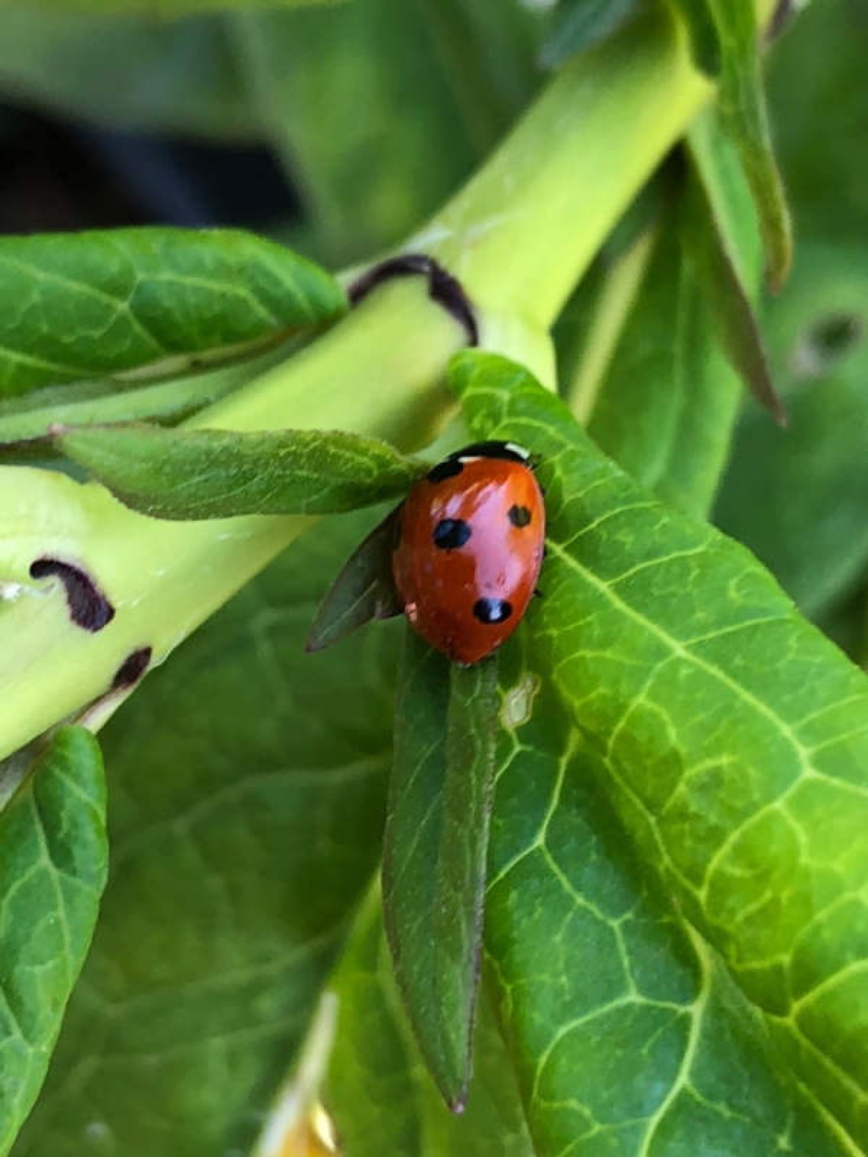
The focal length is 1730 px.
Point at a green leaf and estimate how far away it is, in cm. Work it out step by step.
Pixel: (440, 854)
Opposite edges: (440, 658), (444, 1096)
Size in the image = √((444 − 440)² + (1096 − 658)²) = 438 px
Physical size ≈ 1.3 cm
Distance = focal length × physical size ÷ size in the image = 1730 × 1.3 ÷ 438 = 5.1 cm
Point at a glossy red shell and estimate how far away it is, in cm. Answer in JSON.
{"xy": [470, 556], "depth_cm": 6.0}
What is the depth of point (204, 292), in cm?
5.9
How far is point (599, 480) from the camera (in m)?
0.06
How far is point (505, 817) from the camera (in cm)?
5.5
